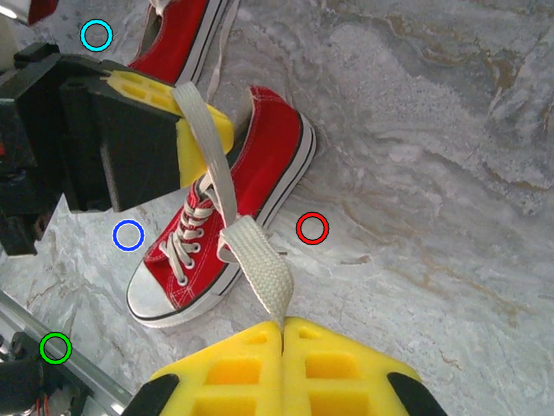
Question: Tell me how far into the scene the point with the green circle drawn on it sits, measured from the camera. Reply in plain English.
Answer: 45.0 centimetres or so.

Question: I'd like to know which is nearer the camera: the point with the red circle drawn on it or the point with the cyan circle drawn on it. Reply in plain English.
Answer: It looks like the point with the red circle drawn on it is nearer.

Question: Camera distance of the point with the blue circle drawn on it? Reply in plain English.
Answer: Around 42.2 centimetres.

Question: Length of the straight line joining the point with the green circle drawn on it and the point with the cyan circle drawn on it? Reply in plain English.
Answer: I'd say 52.7 centimetres.

